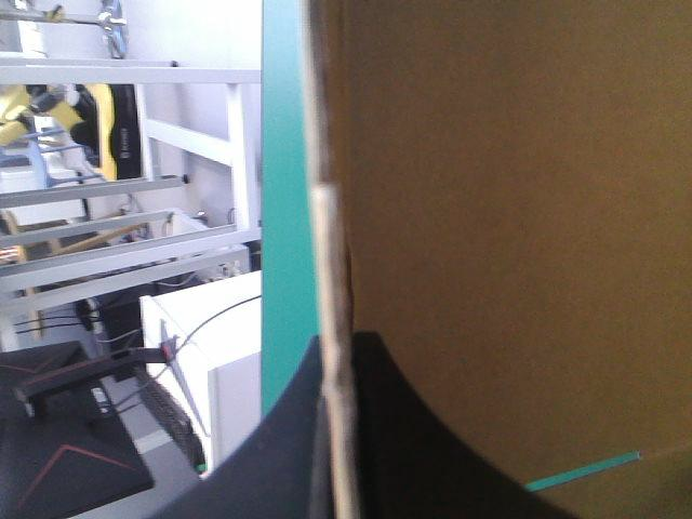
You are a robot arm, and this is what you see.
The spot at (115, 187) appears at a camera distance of 308 centimeters.
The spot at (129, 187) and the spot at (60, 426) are 200 centimeters apart.
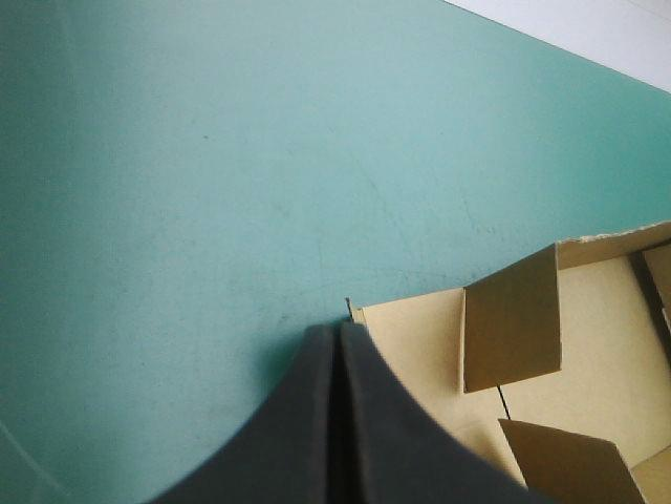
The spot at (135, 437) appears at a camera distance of 29 centimeters.
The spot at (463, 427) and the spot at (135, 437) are 22 centimeters apart.
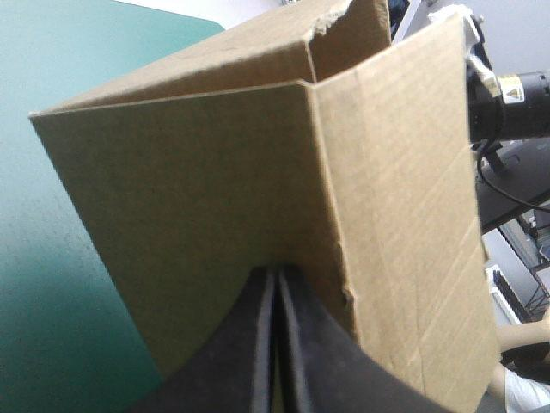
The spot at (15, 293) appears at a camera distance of 34 centimeters.
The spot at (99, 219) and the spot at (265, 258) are 8 centimeters apart.
